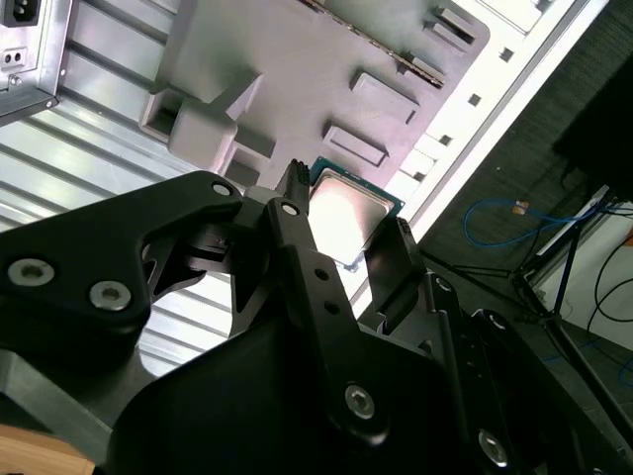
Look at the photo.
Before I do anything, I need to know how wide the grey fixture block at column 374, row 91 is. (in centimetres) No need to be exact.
It measures about 2 cm.

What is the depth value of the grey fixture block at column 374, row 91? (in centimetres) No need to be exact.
31 cm from the camera.

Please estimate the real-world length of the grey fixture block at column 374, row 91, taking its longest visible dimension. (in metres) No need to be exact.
Somewhere around 0.06 m.

